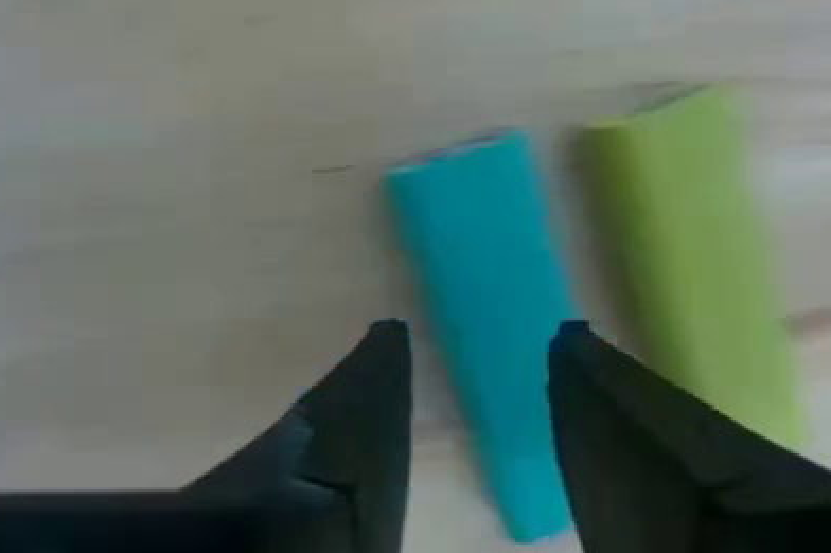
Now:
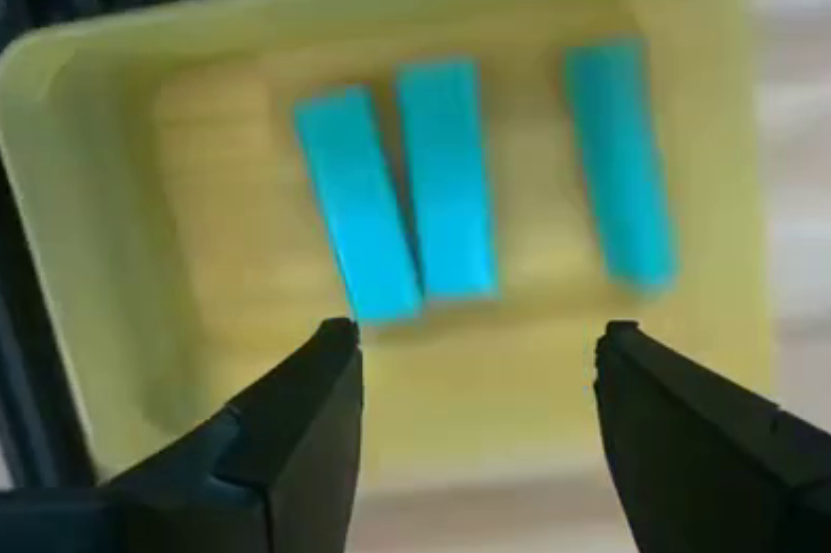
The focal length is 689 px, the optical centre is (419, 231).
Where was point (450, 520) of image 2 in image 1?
out of view
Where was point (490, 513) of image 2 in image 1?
out of view
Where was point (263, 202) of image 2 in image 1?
out of view
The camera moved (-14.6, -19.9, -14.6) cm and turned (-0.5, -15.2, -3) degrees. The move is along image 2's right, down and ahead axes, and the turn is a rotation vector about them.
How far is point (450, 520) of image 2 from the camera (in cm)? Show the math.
In image 1: out of view, so can't triangulate
Depth ~ 26.5 cm
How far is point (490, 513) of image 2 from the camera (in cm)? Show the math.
In image 1: out of view, so can't triangulate
Depth ~ 26.3 cm
